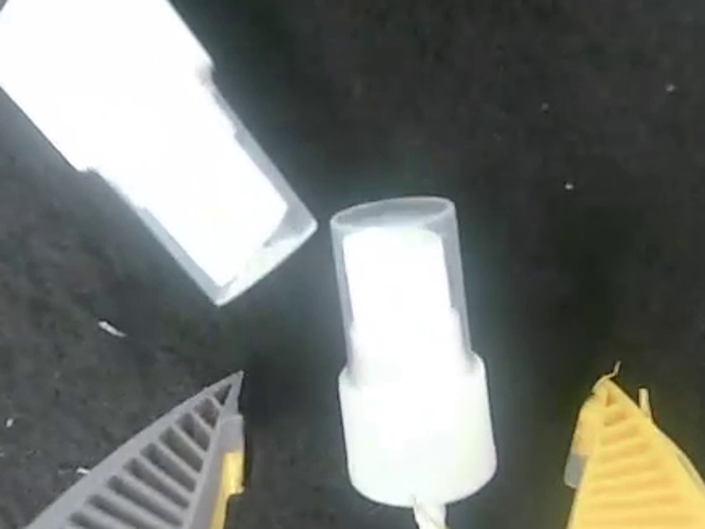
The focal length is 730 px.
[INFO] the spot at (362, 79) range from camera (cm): 11
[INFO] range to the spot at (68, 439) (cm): 13
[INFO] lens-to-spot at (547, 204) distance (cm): 12
